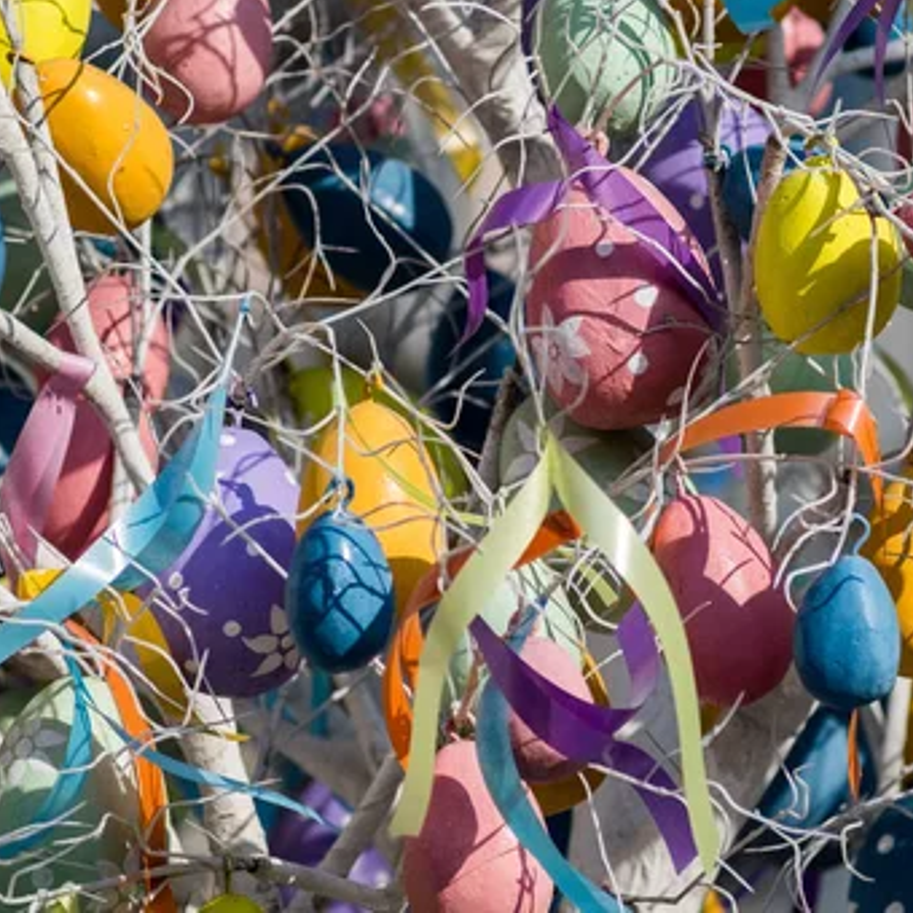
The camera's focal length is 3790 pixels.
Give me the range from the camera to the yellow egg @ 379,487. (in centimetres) 108.7cm
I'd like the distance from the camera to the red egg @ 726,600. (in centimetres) 102.8cm
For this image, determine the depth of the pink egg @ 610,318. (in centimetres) 103.6cm
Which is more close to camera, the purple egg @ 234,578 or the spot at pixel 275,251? The purple egg @ 234,578
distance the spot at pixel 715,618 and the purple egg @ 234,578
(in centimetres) 13.8cm
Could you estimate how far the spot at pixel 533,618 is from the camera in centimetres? 103.7cm
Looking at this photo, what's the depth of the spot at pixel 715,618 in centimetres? 102.8cm
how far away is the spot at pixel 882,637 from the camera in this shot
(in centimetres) 99.5cm
